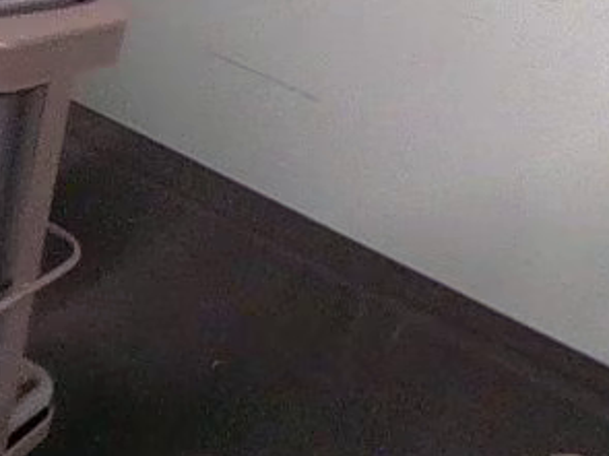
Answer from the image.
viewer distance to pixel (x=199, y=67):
0.824 m
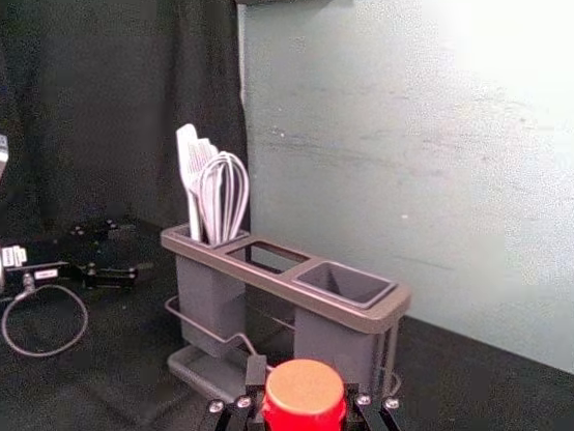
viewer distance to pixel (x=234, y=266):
0.333 m
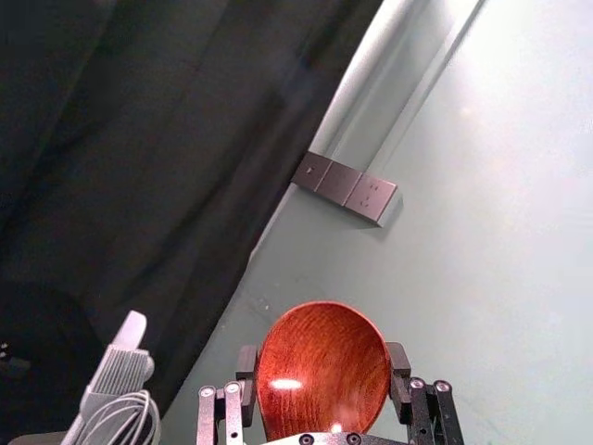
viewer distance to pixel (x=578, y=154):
0.597 m
